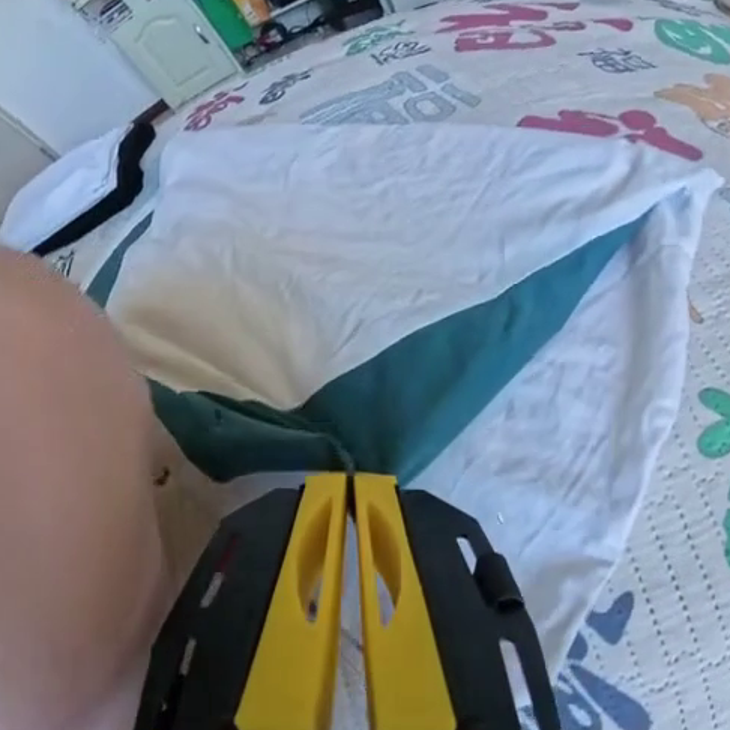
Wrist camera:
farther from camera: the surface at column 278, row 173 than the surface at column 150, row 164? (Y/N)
N.
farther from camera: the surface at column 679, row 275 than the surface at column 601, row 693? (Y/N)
Y.
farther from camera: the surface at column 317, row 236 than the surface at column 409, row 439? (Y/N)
Y.
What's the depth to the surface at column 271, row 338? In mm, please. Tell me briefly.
About 250 mm from the camera.
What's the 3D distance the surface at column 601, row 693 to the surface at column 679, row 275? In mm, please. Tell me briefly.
I get 201 mm.
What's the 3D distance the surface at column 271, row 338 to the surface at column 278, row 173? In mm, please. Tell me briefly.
Close to 181 mm.
